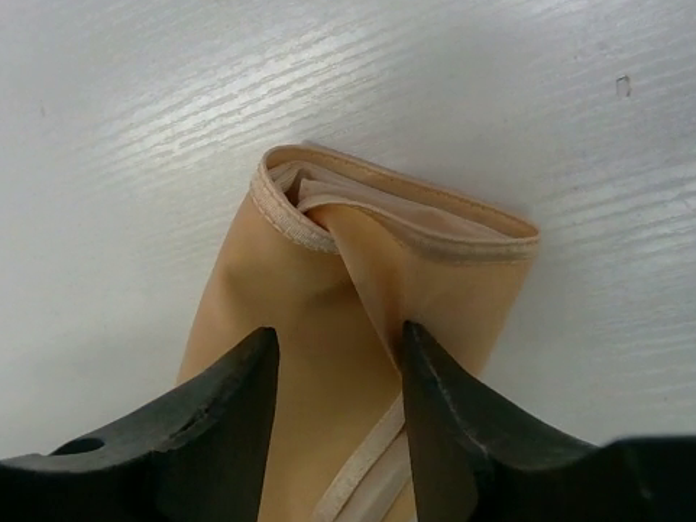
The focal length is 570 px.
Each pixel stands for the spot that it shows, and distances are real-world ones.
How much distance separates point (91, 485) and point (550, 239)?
13.5 centimetres

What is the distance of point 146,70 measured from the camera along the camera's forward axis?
16.5 centimetres

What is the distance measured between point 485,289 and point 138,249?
11.1 centimetres

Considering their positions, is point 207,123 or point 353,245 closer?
point 353,245

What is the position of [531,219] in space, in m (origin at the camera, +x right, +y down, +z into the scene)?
(0.050, -0.011, 0.155)

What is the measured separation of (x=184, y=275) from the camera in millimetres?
186

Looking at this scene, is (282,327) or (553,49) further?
(282,327)

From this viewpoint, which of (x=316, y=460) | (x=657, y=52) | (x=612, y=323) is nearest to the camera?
(x=657, y=52)

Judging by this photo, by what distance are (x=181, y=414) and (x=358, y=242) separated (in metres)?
0.07

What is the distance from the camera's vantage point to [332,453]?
0.18 metres

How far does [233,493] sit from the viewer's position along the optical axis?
9.6 cm

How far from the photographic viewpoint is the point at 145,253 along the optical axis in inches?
7.33

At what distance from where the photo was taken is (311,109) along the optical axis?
159 millimetres

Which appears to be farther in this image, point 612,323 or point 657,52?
point 612,323

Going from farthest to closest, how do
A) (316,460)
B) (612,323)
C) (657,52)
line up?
(316,460), (612,323), (657,52)

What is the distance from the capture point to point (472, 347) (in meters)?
0.16

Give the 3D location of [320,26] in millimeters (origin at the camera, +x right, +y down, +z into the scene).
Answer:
(-7, -62, 151)

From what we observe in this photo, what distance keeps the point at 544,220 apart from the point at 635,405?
0.209 ft

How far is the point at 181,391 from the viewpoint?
0.10m

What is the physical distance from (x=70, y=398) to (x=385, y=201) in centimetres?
14.6

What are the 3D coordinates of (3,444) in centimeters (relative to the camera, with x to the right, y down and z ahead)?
(-13.9, 7.4, 23.1)

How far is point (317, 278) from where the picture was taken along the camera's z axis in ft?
0.52

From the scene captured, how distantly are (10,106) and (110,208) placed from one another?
44 mm
